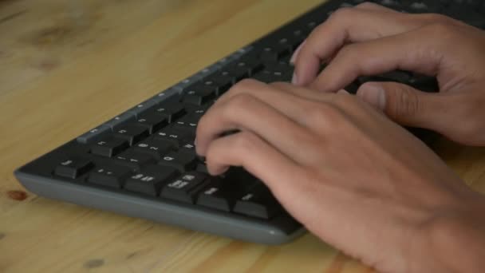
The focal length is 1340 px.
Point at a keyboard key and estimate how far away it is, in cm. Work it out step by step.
Position in the image: (226, 190)
Endpoints: (197, 203), (251, 176)
Size in the image = sqrt((251 - 197)^2 + (203 - 176)^2) = 60 px
True size: about 2.9 cm
Depth = focal length * true size / size in the image = 1340 * 2.9 / 60 = 64.8 cm
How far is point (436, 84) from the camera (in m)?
0.752
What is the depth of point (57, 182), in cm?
66.1
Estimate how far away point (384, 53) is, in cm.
73.3
